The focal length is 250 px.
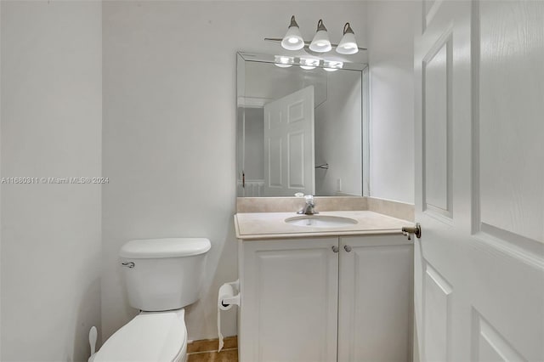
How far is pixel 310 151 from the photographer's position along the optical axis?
1.76 meters

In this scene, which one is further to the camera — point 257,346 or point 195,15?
point 195,15

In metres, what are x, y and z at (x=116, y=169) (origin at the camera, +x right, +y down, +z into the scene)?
(-0.95, -0.07, 1.56)

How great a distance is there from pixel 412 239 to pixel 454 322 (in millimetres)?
631

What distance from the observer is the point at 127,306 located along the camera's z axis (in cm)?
158

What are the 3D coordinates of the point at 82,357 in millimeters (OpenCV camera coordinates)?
(-984, 917, 1315)

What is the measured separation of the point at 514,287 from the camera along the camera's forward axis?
0.41 m

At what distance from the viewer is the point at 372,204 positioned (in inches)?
68.3

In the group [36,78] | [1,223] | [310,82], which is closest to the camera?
[1,223]

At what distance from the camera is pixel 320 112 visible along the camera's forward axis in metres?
1.78

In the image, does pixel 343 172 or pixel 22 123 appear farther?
pixel 343 172

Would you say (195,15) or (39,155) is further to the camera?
(195,15)

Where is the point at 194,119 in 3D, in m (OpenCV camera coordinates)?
(-0.50, -0.40, 1.63)

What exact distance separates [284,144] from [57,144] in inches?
47.5

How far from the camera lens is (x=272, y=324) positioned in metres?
1.10

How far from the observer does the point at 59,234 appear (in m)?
1.13

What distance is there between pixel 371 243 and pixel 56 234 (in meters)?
1.40

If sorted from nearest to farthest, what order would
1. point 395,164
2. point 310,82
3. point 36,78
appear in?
point 36,78
point 395,164
point 310,82

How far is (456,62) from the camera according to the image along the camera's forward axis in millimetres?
583

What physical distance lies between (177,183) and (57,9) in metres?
0.99

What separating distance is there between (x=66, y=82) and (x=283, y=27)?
133cm

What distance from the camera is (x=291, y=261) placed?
1.10 m

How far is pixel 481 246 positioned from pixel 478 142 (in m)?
0.21
